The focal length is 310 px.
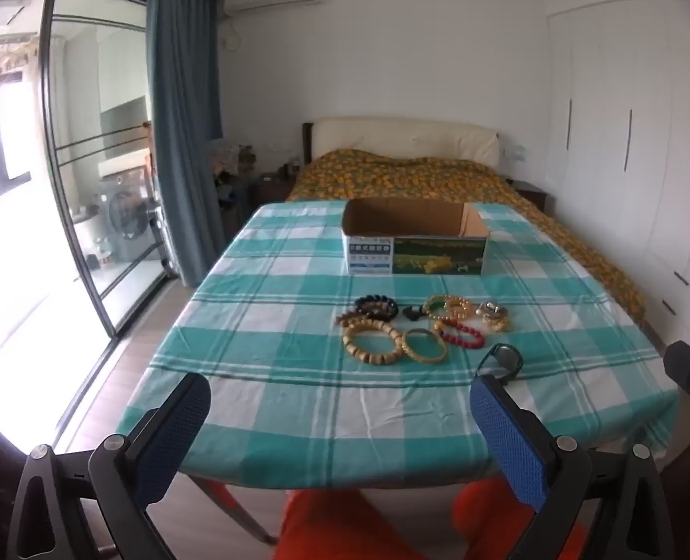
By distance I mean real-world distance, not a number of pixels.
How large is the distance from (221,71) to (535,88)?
294.2 cm

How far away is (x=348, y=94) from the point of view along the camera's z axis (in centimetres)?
233.2

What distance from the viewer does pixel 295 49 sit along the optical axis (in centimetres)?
212.0

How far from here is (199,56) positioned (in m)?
1.806

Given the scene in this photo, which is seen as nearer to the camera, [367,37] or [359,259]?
[359,259]

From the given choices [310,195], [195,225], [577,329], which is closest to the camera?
[577,329]

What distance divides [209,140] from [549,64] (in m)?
3.354

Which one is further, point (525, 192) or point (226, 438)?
point (525, 192)

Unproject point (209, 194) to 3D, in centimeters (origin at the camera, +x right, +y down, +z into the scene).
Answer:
(-93.2, -59.5, 194.4)

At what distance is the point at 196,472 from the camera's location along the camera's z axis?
0.847 feet

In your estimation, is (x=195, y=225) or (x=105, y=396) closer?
(x=105, y=396)

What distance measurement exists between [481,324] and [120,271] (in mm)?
2053

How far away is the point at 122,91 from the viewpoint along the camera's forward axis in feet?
5.863

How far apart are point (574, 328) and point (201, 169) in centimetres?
213.0

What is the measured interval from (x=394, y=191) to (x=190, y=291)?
5.143ft

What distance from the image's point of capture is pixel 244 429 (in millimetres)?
306

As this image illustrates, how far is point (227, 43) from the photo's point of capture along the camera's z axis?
2046 mm

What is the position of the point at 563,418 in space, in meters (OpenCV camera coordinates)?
(0.274, 0.170, 0.287)

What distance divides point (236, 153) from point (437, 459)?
8.451 feet

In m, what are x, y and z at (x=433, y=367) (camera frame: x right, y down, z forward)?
(0.117, 0.115, 0.387)

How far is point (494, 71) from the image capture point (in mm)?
2120

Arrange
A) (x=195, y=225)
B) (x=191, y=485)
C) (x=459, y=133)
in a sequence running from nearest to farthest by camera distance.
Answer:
(x=191, y=485)
(x=195, y=225)
(x=459, y=133)

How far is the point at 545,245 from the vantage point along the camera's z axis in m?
0.709
